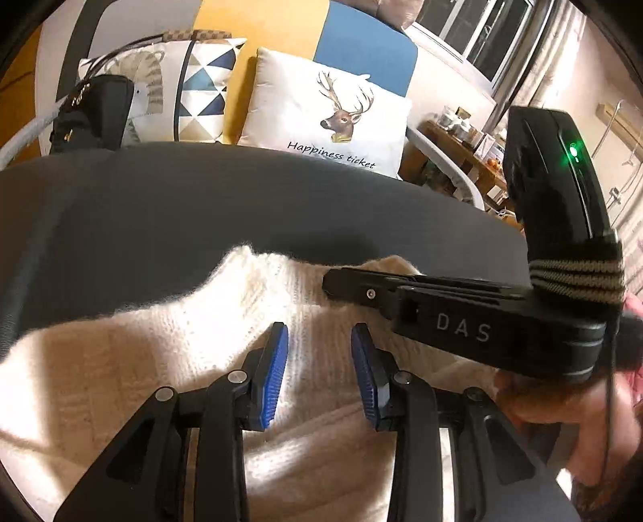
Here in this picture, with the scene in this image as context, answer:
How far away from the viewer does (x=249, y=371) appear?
0.272ft

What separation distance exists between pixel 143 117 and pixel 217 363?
2.125 ft

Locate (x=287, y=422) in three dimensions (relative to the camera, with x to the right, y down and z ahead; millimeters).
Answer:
(-13, 69, 95)

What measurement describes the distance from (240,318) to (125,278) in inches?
3.02

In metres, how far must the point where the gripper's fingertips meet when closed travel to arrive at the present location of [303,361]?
0.019

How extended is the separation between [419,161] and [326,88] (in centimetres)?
85.5

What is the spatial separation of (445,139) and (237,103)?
96.3 centimetres

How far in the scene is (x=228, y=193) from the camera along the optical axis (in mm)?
184

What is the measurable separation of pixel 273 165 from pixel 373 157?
558 millimetres

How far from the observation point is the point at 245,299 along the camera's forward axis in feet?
0.406

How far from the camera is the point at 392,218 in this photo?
0.240 m

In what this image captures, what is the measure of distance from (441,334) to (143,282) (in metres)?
0.148

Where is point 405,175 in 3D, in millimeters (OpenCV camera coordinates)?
(499, -525, 1260)

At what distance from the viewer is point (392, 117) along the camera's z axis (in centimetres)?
63.4

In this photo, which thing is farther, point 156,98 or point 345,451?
point 156,98

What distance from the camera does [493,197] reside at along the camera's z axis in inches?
44.83

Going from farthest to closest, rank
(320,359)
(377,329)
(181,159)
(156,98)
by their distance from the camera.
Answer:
1. (156,98)
2. (181,159)
3. (377,329)
4. (320,359)

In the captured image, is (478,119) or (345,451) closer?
(345,451)

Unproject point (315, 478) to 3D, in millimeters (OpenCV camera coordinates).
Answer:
(-1, 89, 76)

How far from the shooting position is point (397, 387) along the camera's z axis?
7.3cm

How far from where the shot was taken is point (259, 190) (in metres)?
0.199

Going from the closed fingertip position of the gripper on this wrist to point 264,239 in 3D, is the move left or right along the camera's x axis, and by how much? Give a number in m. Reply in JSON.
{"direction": "left", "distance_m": 0.036}

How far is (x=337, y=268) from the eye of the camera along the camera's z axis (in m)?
0.160

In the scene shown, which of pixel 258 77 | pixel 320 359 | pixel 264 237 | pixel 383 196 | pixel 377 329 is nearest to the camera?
pixel 320 359

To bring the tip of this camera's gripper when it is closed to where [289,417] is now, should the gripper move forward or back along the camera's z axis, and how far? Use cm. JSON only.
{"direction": "back", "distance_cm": 3.4}

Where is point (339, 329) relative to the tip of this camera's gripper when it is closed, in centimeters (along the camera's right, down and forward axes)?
(1.3, -0.1, 0.4)

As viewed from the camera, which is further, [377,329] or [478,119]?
[478,119]
